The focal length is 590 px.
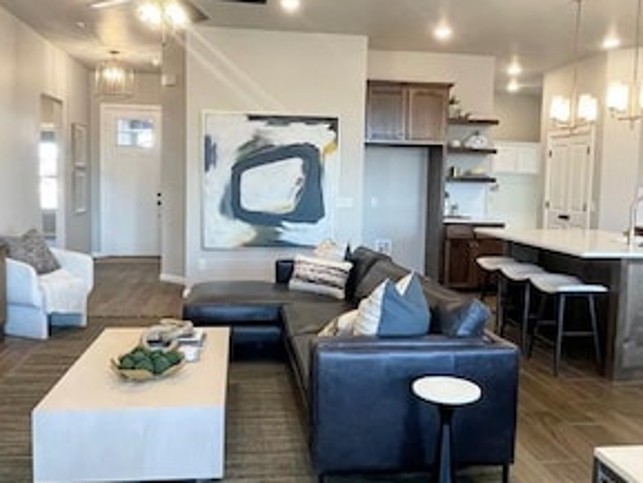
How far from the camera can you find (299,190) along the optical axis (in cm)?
626

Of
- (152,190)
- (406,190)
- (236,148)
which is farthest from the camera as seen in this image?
(152,190)

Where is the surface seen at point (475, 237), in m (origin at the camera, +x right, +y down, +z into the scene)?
(1.80, -0.06, 6.97)

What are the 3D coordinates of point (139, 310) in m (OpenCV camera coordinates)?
(-1.81, 0.67, 5.86)

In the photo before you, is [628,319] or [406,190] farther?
[406,190]

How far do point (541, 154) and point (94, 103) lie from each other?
667 cm

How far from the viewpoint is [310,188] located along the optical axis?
20.6 feet

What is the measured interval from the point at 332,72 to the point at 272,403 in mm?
3927

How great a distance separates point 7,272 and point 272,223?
2558 mm

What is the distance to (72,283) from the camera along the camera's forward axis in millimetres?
5078

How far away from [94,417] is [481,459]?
1.67 m

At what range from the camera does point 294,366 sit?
345 centimetres

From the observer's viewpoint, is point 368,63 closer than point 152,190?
Yes

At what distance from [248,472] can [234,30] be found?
15.4ft

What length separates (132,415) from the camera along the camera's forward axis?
8.22 ft

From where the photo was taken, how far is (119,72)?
7519 millimetres

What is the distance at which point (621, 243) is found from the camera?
180 inches

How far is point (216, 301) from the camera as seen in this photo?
4.39 metres

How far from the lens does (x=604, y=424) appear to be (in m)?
3.42

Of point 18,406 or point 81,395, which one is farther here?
point 18,406

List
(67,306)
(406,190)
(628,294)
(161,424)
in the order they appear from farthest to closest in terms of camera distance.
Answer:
1. (406,190)
2. (67,306)
3. (628,294)
4. (161,424)

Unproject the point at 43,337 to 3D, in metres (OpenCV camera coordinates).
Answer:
(-2.26, 0.77, 4.82)

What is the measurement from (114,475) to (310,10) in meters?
4.27
